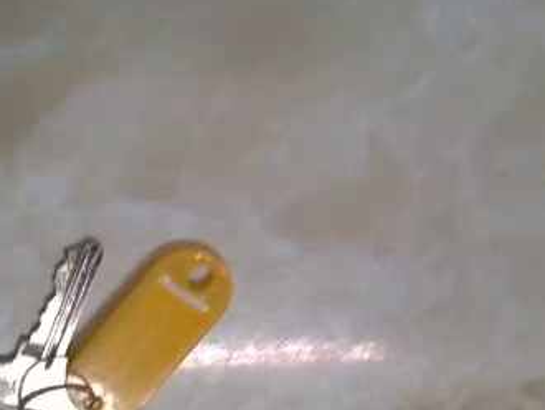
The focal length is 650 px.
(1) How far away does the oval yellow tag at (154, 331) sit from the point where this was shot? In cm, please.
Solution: 14.8
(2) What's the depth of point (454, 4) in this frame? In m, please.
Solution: 0.149
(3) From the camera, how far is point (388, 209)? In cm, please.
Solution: 16.2
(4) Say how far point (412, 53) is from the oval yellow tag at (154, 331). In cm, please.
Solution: 8.5
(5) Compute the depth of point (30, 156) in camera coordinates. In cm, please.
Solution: 12.7
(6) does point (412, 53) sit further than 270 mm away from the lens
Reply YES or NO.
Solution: NO
